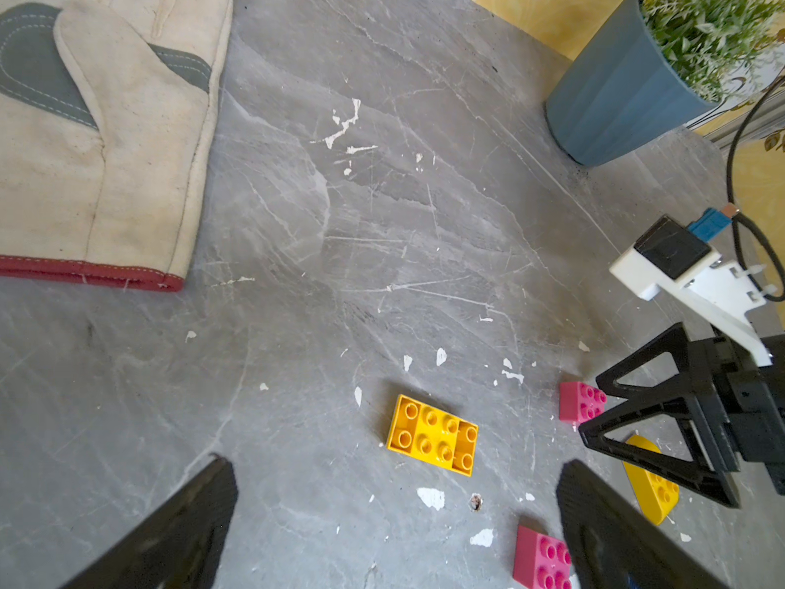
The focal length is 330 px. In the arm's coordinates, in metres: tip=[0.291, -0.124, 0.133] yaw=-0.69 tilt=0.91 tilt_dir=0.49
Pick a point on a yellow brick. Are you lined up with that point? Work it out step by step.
Yellow brick: pixel (430, 434)
Going straight down, the gripper lands at: (302, 447)
Error right in the image ≈ 0.077 m
Error up in the image ≈ 0.005 m
Image right, in the arm's axes = (cos(yaw), sin(yaw)) = (cos(-0.69), sin(-0.69)) = (0.771, -0.637)
Image up, in the arm's axes = (-sin(yaw), cos(yaw)) = (0.637, 0.771)
Move = error right * image right + error up * image up = 0.077 * (0.771, -0.637) + 0.005 * (0.637, 0.771) = (0.063, -0.045) m
New position = tip + move = (0.291, -0.124) + (0.063, -0.045) = (0.354, -0.169) m
Distance to move = sqrt(0.063^2 + (-0.045)^2) = 0.077 m
Lined up (within 0.02 m)? 0.077 >= 0.02, so no
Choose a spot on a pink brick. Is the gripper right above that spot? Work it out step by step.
Pink brick: pixel (583, 399)
Going straight down, the gripper lands at: (302, 447)
Error right in the image ≈ 0.234 m
Error up in the image ≈ 0.028 m
Image right, in the arm's axes = (cos(yaw), sin(yaw)) = (cos(-0.69), sin(-0.69)) = (0.771, -0.637)
Image up, in the arm's axes = (-sin(yaw), cos(yaw)) = (0.637, 0.771)
Move = error right * image right + error up * image up = 0.234 * (0.771, -0.637) + 0.028 * (0.637, 0.771) = (0.198, -0.127) m
New position = tip + move = (0.291, -0.124) + (0.198, -0.127) = (0.489, -0.251) m
Distance to move = sqrt(0.198^2 + (-0.127)^2) = 0.235 m
Lined up (within 0.02 m)? 0.235 >= 0.02, so no
